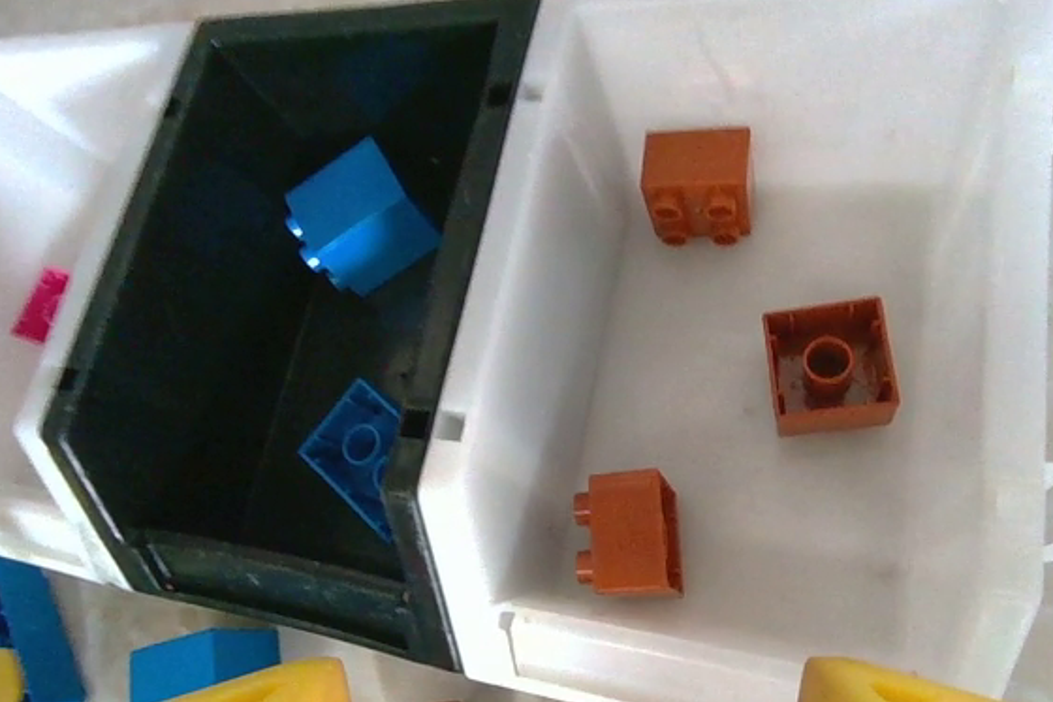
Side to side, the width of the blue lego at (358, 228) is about 4.2 cm.
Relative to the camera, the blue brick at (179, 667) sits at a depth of 22.3 cm.
